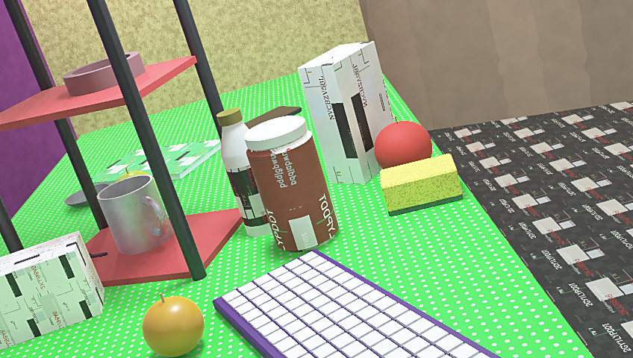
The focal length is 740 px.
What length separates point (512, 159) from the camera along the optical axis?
2860 millimetres

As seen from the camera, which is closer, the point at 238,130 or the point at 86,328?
the point at 86,328

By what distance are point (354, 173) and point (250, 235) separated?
0.550 feet

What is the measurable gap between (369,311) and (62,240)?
40.0cm

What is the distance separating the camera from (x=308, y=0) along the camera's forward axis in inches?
68.58

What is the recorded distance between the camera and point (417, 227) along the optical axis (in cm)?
84.0

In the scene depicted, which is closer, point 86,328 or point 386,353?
point 386,353

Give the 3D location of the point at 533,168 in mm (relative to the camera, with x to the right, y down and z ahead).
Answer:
(797, -37, 2730)

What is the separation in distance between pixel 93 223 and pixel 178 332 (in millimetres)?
526

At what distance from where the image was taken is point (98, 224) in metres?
1.100

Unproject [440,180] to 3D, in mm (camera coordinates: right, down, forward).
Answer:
(145, 2, 865)

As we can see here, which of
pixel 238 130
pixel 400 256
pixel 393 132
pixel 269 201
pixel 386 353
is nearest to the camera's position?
pixel 386 353

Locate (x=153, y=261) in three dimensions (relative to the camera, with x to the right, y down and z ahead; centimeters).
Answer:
(-20.6, 10.4, 93.6)

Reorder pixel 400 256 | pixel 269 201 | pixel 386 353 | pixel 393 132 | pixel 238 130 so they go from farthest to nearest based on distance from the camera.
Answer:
pixel 393 132 > pixel 238 130 > pixel 269 201 > pixel 400 256 > pixel 386 353

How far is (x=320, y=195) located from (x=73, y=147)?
415mm

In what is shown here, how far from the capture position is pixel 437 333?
610 millimetres

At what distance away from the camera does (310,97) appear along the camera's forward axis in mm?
991

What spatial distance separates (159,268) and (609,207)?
1777 mm

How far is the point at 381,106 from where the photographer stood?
1026 millimetres

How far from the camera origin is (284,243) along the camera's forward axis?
860mm

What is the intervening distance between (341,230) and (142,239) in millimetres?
270

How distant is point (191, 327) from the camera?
2.302 ft
